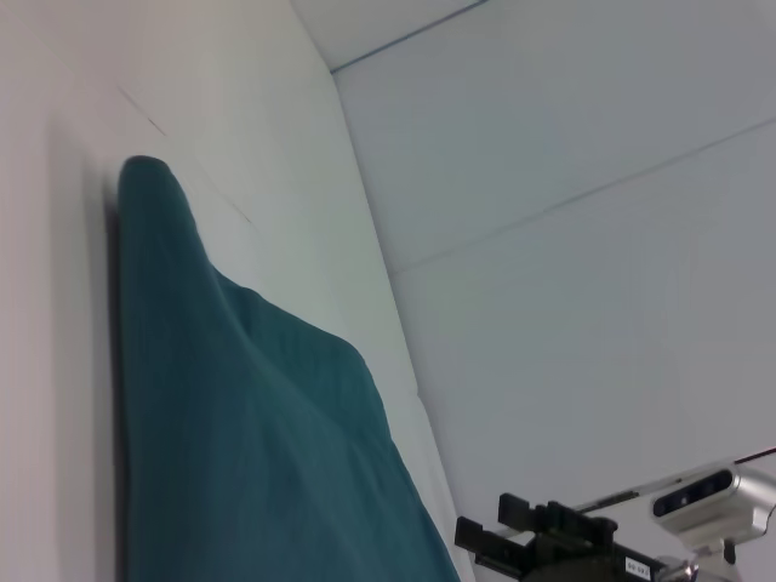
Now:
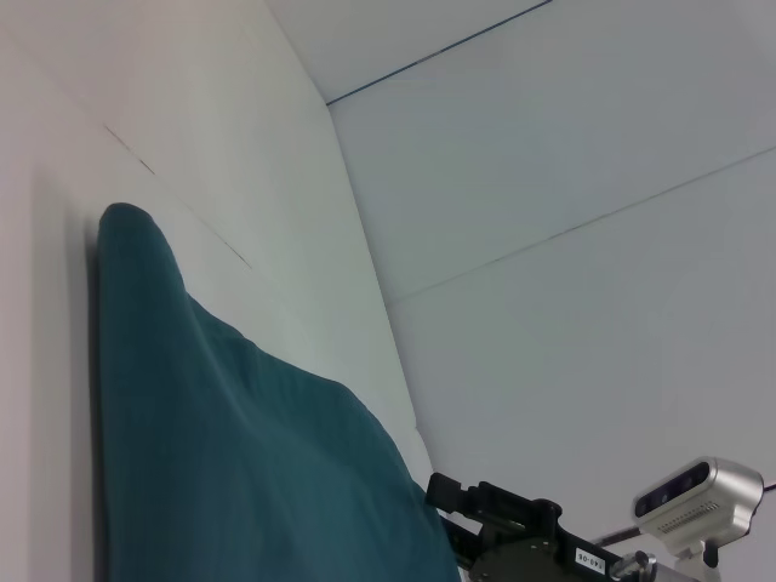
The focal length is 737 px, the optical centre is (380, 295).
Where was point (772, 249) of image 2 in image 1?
[773, 222]
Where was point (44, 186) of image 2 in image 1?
[62, 139]
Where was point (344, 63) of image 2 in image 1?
[350, 30]
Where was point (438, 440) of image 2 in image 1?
[438, 406]
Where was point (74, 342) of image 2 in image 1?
[93, 291]
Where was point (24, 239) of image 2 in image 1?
[45, 190]
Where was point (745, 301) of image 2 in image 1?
[744, 273]
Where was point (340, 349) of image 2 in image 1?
[343, 314]
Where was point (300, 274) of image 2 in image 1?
[305, 239]
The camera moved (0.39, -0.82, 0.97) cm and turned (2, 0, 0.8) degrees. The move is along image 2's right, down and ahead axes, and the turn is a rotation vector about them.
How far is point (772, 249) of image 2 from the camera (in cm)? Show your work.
In image 1: (773, 222)
Lens distortion: small
Corrected for the turn = (773, 222) rotated by (-2, 0, -0.8) degrees = (771, 242)
Shift in y = 242 - 249 = -7 px, too small to triangulate
Depth by eye: about 87.7 cm
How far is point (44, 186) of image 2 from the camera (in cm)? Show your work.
In image 1: (62, 139)
Lens distortion: small
Corrected for the turn = (62, 139) rotated by (-2, 0, -0.8) degrees = (62, 170)
Shift in x = 62 - 44 = 18 px
Pixels from centre = 62 - 380 = -318 px
Depth = (focal length * move right - pixels from centre * move ahead) / shift = (737 * 0.39 - (-318) * 0.97) / 18 = (287.43 - (-308.46)) / 18 = 595.89 / 18 = 33.1 cm
